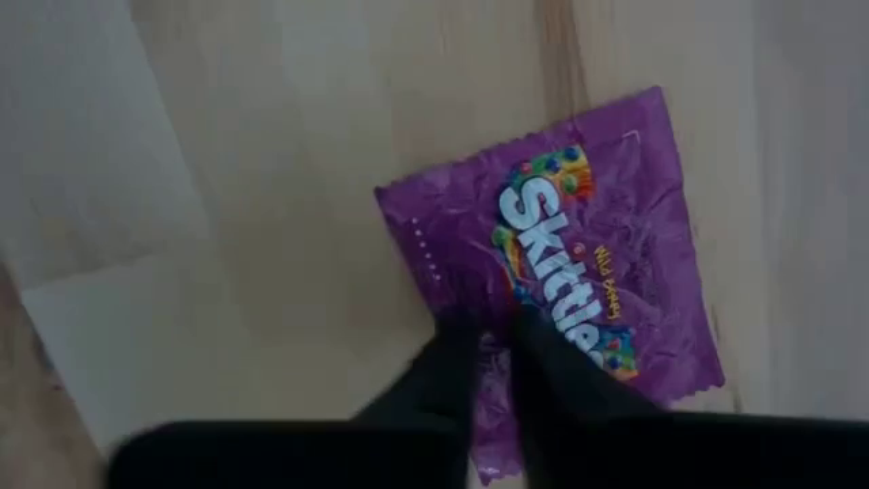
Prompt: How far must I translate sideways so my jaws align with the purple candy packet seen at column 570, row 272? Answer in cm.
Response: right 2.2

